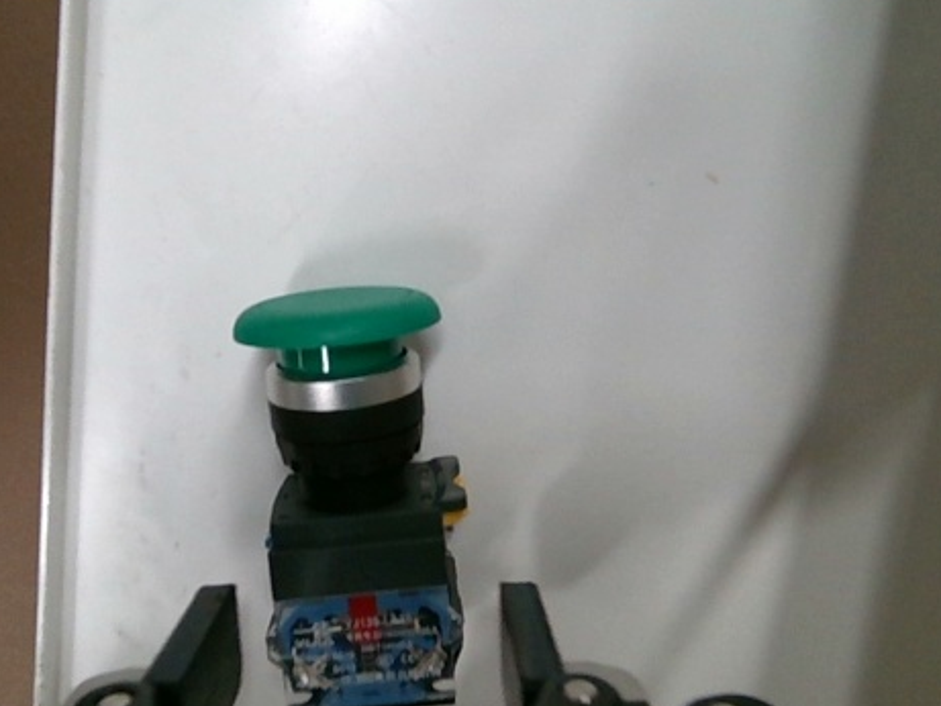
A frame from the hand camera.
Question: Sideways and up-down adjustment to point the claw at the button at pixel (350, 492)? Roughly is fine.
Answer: 0.00 meters left, 0.02 meters up.

